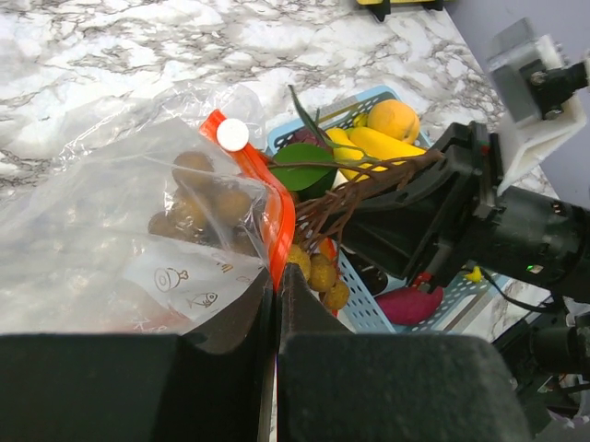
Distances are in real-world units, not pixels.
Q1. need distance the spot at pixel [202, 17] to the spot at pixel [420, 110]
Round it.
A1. About 37 centimetres.

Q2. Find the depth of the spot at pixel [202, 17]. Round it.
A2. About 51 centimetres.

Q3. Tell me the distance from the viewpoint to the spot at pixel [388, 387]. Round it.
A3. About 3 centimetres.

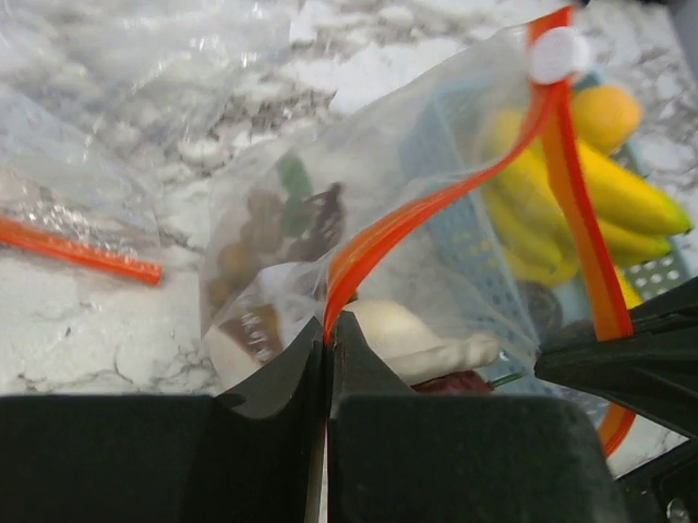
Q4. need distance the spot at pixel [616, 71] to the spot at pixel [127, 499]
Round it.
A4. About 71 centimetres.

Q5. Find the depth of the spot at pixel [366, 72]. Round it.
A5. About 42 centimetres.

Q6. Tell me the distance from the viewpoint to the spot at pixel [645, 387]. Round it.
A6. About 17 centimetres.

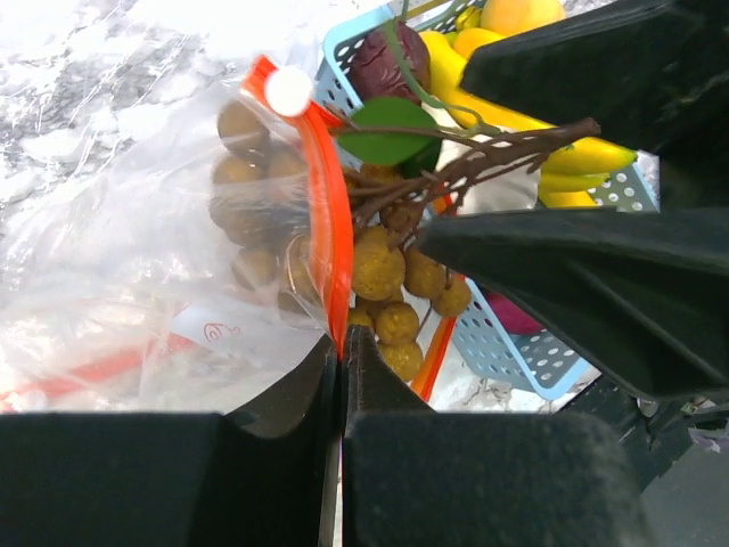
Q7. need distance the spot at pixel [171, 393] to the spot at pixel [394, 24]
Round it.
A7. About 28 centimetres.

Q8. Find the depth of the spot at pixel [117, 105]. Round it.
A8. About 30 centimetres.

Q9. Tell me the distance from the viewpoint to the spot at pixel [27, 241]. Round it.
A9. About 27 centimetres.

